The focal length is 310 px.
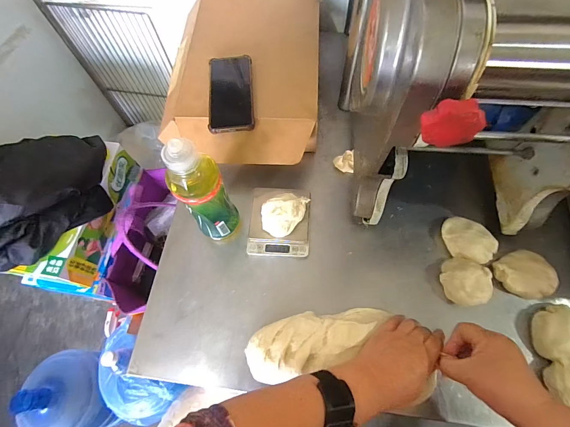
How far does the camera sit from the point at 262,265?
20.28 inches

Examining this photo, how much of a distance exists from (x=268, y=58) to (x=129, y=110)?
2.481 ft

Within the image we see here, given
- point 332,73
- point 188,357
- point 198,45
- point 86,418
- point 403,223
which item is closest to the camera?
point 188,357

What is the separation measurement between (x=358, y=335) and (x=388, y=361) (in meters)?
0.056

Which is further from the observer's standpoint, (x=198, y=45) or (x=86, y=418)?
(x=86, y=418)

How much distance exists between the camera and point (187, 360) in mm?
462

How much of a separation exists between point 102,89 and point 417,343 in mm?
1181

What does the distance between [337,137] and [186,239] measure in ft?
1.149

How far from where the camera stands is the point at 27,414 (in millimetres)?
793

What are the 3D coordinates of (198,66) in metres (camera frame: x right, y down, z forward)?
(-0.159, -0.271, 0.569)

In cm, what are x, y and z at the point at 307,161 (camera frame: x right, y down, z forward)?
(4.3, -10.1, 60.5)

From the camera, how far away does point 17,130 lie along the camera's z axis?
752mm

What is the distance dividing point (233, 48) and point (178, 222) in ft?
1.143

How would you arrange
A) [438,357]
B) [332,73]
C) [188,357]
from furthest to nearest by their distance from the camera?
[332,73] > [188,357] > [438,357]

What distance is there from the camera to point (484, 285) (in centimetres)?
45.2

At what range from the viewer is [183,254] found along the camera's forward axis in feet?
1.742

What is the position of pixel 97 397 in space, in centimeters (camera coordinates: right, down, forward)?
(-51.7, 50.9, 85.1)

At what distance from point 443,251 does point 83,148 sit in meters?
0.777

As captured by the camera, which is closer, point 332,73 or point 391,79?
point 391,79

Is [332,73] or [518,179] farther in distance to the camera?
[332,73]

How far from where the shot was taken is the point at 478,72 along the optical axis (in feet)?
0.761

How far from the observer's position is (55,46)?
0.861 m

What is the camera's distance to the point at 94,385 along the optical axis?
0.842 metres
